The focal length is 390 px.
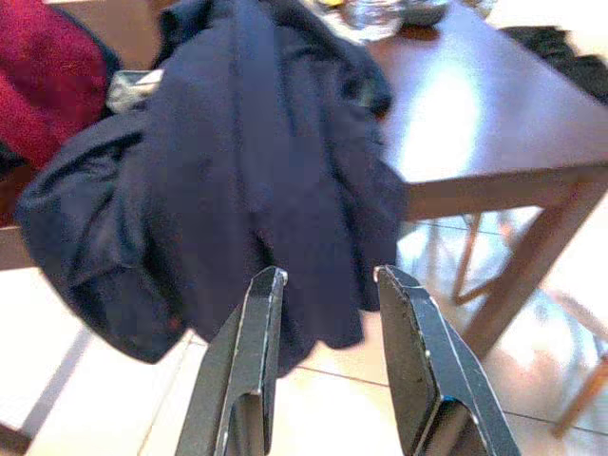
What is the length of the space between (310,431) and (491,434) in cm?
86.5

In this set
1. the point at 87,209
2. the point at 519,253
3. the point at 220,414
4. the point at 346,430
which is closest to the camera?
the point at 220,414

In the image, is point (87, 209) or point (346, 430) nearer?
point (87, 209)

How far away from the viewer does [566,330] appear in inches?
38.44

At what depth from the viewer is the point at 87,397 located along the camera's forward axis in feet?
2.874

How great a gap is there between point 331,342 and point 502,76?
39.9 cm

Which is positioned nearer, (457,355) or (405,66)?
(457,355)

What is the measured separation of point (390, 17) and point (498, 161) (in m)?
0.336

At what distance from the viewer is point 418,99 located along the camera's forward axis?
0.440m

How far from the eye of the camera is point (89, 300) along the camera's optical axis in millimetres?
320

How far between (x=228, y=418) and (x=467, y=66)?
546mm

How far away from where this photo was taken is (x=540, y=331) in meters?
0.975

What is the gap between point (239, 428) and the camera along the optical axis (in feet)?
0.216

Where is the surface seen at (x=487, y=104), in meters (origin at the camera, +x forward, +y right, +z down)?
(0.432, 0.202, -0.136)

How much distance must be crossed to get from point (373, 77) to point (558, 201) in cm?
23.2

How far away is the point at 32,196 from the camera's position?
0.960 ft

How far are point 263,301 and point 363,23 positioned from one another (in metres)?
0.615

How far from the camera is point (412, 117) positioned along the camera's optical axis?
414 millimetres

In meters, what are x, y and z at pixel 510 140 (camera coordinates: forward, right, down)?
(0.386, 0.203, -0.087)

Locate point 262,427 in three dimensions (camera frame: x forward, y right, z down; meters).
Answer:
(0.070, -0.008, 0.036)

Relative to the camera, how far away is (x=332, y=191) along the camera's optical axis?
0.288m

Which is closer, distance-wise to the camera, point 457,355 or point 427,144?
point 457,355

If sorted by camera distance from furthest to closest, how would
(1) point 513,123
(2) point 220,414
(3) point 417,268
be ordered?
(3) point 417,268 → (1) point 513,123 → (2) point 220,414
